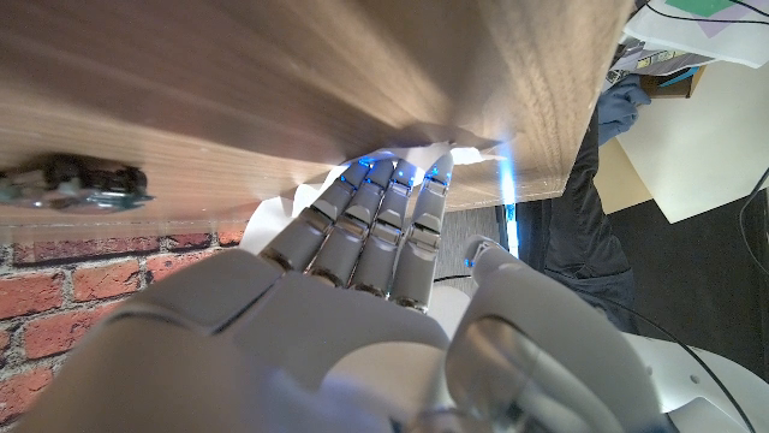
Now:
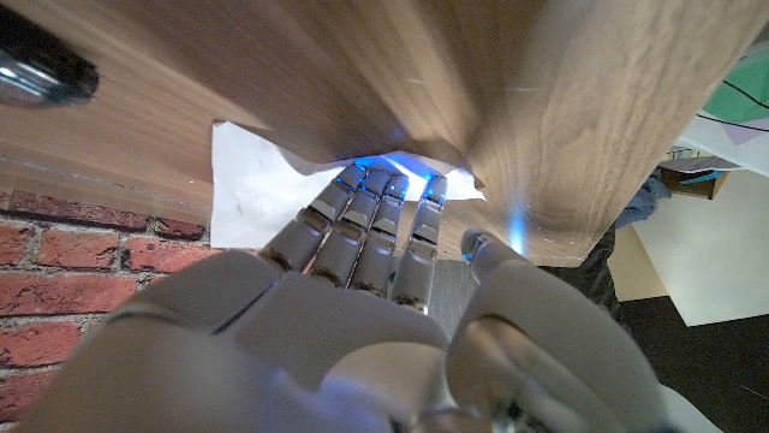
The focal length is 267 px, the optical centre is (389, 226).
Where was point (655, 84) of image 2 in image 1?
[553, 107]
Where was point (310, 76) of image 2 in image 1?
[303, 143]
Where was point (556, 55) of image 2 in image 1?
[478, 108]
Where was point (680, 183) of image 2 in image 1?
[659, 86]
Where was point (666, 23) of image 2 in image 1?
[542, 87]
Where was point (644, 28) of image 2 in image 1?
[529, 90]
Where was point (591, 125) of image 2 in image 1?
[521, 128]
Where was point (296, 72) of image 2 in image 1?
[292, 144]
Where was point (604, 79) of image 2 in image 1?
[517, 110]
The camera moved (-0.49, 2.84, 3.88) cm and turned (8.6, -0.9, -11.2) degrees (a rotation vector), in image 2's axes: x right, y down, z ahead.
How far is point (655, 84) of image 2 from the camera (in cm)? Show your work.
Same point in image 1: (553, 107)
Lens distortion: small, but non-square pixels can throw off triangulation
Depth ≈ 9.2 cm
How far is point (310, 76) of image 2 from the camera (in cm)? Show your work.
Same point in image 1: (303, 143)
Lens distortion: small, but non-square pixels can throw off triangulation
Depth ≈ 10.5 cm
